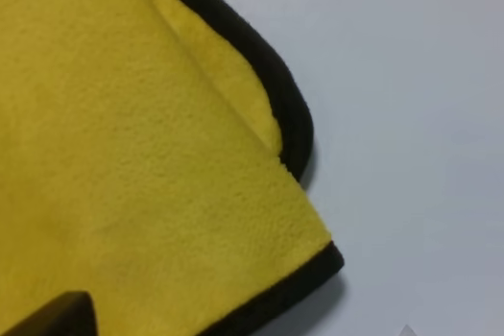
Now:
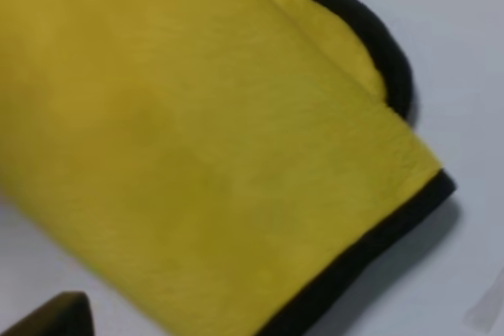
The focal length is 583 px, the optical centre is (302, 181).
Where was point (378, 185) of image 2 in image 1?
[258, 253]
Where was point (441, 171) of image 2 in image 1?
[330, 244]
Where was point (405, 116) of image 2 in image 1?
[299, 176]
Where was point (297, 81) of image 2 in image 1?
[181, 119]
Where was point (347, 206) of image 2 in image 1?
[218, 274]
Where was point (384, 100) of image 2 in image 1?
[278, 155]
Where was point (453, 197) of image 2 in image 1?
[339, 273]
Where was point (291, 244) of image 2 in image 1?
[144, 313]
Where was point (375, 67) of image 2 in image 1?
[274, 117]
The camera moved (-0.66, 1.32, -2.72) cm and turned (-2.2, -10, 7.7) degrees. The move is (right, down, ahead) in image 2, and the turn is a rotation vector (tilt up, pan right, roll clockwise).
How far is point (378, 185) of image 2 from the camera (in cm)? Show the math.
Same point in image 1: (258, 253)
Lens distortion: small
Corrected for the turn = (258, 253) rotated by (2.2, 10, -7.7) degrees = (368, 229)
Disparity in y = 229 - 185 = 44 px
Pixels from centre = 229 - 181 = 48 px
Depth = (focal length * move down - pixels from centre * move ahead) / disparity = (583 * 1.32 - 48 * (-2.72)) / 44 = (769.56 - (-130.56)) / 44 = 900.12 / 44 = 20.5 cm
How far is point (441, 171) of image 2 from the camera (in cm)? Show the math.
Same point in image 1: (330, 244)
Lens distortion: small
Corrected for the turn = (330, 244) rotated by (2.2, 10, -7.7) degrees = (440, 211)
Disparity in y = 211 - 171 = 40 px
Pixels from centre = 211 - 181 = 30 px
Depth = (focal length * move down - pixels from centre * move ahead) / disparity = (583 * 1.32 - 30 * (-2.72)) / 40 = (769.56 - (-81.6)) / 40 = 851.16 / 40 = 21.3 cm
